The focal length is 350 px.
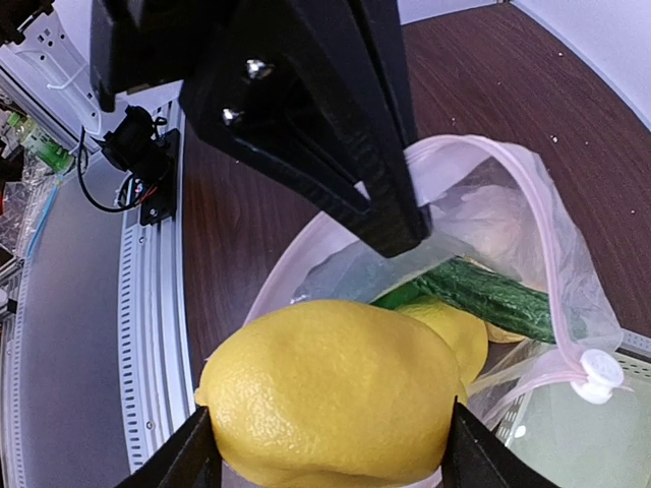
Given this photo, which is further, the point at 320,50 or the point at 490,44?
the point at 490,44

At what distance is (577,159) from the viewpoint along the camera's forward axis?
351 millimetres

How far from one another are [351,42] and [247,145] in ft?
0.15

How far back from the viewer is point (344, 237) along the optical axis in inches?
4.52

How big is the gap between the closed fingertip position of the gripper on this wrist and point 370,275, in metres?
0.05

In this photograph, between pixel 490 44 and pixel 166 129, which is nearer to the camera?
pixel 490 44

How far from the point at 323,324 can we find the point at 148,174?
0.51m

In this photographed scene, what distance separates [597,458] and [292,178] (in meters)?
0.36

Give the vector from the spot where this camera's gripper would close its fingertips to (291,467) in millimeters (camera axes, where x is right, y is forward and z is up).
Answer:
(-11, -24, 2)

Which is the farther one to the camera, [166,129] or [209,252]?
[166,129]

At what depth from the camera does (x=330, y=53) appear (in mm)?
67

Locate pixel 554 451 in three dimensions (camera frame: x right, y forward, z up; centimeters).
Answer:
(20.9, 23.3, -19.6)

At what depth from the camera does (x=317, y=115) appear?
0.382 feet

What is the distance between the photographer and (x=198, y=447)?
6.9cm

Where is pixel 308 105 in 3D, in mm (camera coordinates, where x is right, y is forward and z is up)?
(-8, 112, 47)

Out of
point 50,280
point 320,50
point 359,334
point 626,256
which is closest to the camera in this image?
point 320,50

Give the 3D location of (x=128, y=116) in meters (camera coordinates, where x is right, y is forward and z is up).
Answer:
(-0.283, 0.406, 0.176)

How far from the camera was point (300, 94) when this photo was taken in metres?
0.10

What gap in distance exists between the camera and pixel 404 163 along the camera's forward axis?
84 millimetres

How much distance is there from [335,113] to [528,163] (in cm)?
4.8

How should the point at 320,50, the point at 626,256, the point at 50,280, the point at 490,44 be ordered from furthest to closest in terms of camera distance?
1. the point at 50,280
2. the point at 490,44
3. the point at 626,256
4. the point at 320,50

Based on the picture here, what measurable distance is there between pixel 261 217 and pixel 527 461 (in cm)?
40.9

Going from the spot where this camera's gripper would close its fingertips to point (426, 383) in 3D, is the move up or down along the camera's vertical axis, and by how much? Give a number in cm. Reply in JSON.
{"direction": "up", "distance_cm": 1.8}

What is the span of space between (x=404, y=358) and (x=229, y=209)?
16.24 inches

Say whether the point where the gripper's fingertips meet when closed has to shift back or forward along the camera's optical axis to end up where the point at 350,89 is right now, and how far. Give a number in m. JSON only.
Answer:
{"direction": "back", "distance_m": 0.021}

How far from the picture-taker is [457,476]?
0.07m

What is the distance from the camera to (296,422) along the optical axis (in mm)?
70
